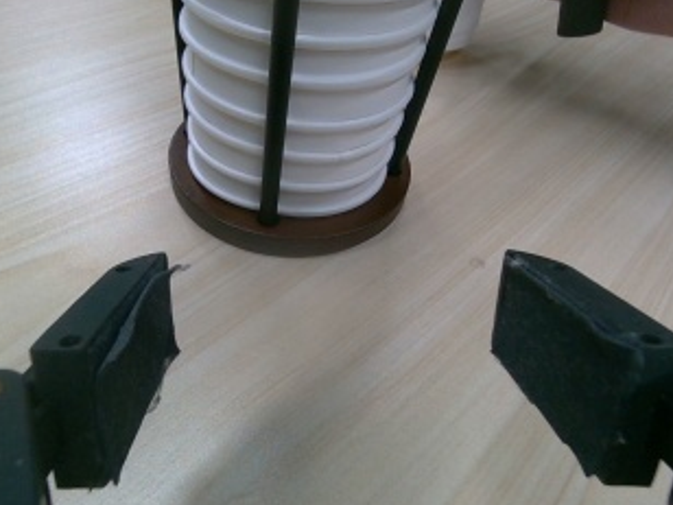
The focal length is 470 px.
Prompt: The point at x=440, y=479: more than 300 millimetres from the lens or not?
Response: no

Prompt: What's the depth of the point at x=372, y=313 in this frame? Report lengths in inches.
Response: 6.8

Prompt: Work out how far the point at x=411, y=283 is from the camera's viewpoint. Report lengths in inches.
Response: 7.3

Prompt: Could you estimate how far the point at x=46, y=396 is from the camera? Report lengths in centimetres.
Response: 6.1

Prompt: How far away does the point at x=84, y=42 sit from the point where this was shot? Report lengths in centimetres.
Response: 27.5

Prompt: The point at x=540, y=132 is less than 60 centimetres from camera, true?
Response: yes

